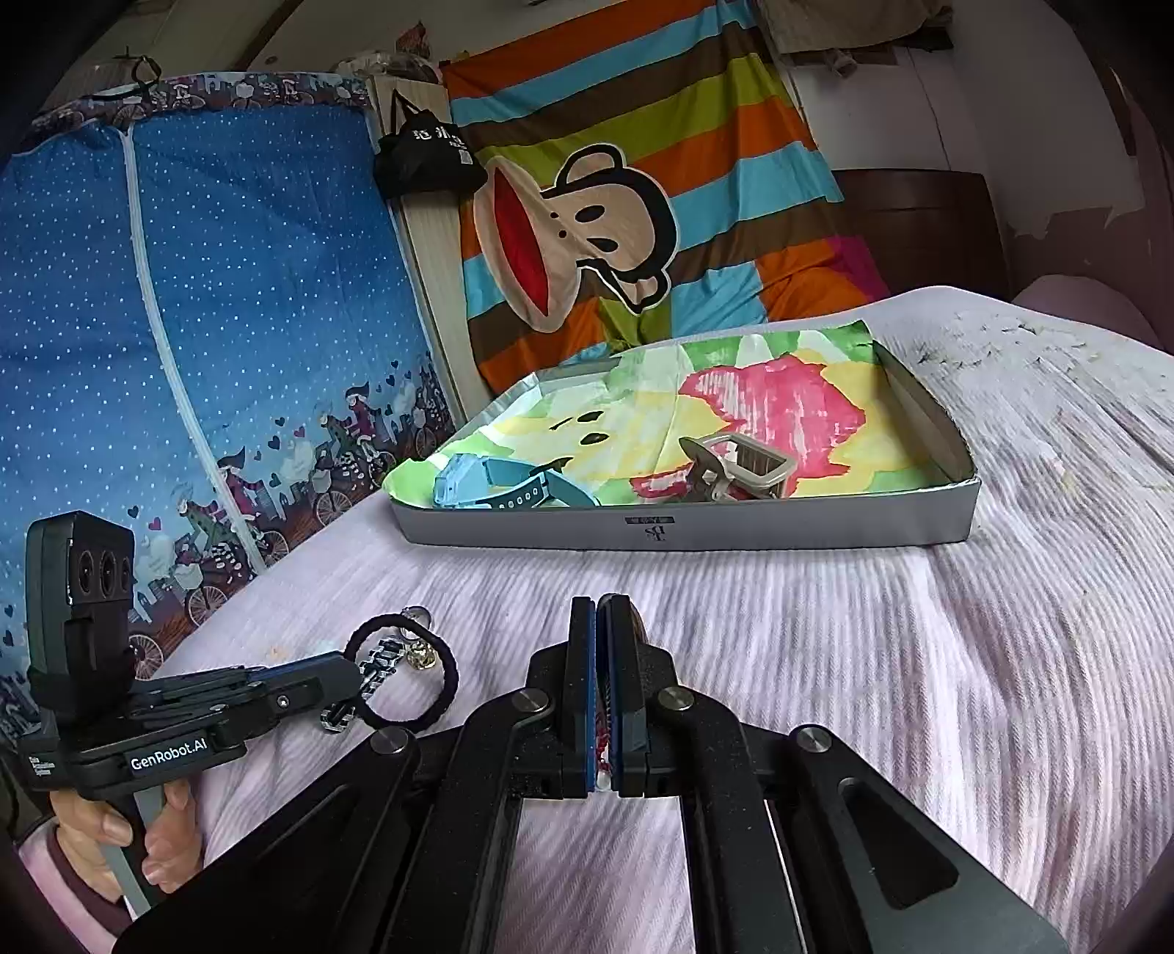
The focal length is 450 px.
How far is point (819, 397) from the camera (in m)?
0.31
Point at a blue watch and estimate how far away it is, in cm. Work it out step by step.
Location: (467, 485)
Edges: (435, 480), (573, 482)
Apparent size = sqrt((573 - 435)^2 + (482 - 480)^2) = 138 px
Actual size: about 8.4 cm
Distance = focal length * actual size / apparent size = 450 * 8.4 / 138 = 27.4 cm
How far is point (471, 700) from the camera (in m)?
0.17
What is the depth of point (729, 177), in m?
1.12
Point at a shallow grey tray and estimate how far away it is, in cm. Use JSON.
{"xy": [935, 514], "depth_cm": 15.5}
